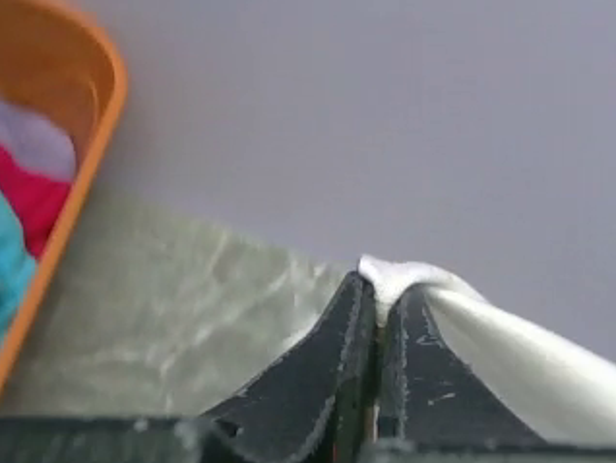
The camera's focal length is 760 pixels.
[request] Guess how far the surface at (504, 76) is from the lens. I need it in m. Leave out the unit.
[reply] 0.58
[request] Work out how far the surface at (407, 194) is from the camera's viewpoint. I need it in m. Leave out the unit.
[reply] 0.71
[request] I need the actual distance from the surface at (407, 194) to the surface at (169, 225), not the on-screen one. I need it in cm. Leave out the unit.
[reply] 23
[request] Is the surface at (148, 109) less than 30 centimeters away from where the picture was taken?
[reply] Nope
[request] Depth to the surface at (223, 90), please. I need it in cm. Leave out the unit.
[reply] 64
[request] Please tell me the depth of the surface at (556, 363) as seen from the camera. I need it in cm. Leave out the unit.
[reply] 18
